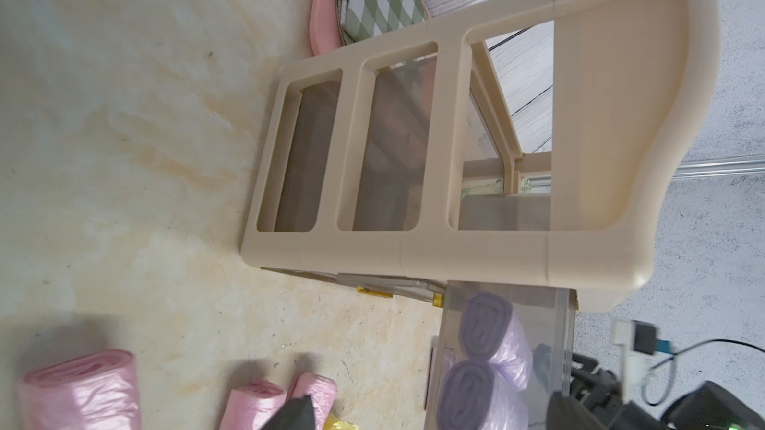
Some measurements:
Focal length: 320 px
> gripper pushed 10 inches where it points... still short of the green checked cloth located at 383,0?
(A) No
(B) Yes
(B) Yes
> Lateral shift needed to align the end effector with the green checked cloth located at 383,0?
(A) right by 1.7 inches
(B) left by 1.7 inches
(B) left by 1.7 inches
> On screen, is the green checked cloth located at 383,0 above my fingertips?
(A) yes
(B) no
(A) yes
